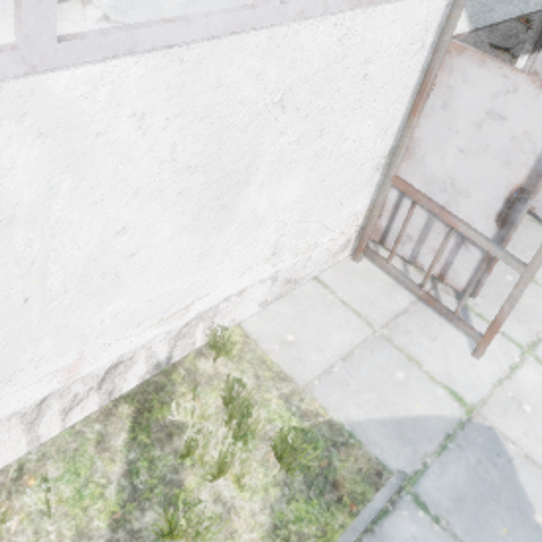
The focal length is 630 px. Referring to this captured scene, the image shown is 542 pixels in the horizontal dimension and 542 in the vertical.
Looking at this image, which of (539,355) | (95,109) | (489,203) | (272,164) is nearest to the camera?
(95,109)

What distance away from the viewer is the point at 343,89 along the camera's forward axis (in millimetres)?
4194

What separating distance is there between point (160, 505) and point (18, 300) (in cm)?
172

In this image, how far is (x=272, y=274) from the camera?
17.3 ft

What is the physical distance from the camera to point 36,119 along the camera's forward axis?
2601mm

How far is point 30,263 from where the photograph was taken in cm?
314

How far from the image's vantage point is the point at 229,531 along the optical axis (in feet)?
13.7

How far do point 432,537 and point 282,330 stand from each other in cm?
189

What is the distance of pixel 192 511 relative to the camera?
4.02m

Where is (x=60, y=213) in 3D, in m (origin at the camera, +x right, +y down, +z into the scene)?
(-1.01, -0.29, 3.06)

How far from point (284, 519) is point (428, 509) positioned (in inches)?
40.7

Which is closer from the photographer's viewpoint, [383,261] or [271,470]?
[271,470]

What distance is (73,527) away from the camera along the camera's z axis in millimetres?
4009

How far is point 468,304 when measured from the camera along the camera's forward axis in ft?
20.0

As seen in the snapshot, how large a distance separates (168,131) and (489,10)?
3349mm

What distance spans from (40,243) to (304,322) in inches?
113

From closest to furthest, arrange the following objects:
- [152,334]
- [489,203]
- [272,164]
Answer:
[272,164] → [152,334] → [489,203]

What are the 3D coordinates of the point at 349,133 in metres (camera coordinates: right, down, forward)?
(0.60, -1.06, 4.65)

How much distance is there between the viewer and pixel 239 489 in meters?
4.37

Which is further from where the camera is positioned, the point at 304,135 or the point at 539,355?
the point at 539,355

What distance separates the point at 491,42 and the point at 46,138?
7898 mm

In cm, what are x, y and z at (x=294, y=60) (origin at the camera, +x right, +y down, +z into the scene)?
(14, -125, 359)

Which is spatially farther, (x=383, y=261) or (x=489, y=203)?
(x=383, y=261)
